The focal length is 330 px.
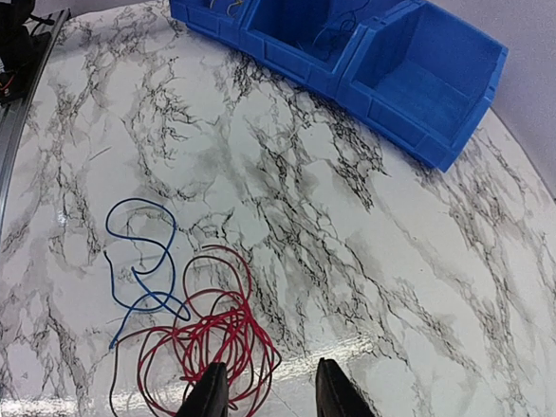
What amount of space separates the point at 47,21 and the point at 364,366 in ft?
2.620

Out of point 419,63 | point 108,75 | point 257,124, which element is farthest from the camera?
point 419,63

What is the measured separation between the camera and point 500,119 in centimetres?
45.3

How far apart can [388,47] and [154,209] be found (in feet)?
1.104

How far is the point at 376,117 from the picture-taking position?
34.4 cm

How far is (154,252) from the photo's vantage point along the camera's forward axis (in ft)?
0.891

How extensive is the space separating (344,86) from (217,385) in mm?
331

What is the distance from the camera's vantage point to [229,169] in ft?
1.072

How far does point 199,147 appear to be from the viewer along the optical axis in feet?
1.107

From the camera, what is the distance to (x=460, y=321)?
0.265 meters

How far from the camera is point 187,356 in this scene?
230 millimetres

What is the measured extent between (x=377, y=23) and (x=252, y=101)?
176 mm

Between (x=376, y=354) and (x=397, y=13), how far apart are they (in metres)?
0.382

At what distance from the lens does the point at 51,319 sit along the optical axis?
226mm

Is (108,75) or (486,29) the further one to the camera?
(486,29)

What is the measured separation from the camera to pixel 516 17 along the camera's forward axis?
1.207 feet

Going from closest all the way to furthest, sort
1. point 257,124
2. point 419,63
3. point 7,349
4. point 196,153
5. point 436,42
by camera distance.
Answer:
point 7,349 < point 196,153 < point 257,124 < point 436,42 < point 419,63

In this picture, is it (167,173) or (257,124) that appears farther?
(257,124)

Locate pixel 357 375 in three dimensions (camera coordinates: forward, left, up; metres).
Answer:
(0.235, -0.064, -0.134)

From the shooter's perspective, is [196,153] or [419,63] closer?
[196,153]

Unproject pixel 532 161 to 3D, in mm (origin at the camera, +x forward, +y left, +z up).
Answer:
(412, -409, 76)

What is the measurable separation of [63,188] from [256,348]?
25.3cm

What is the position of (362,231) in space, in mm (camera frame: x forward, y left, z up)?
(305, -81, -22)
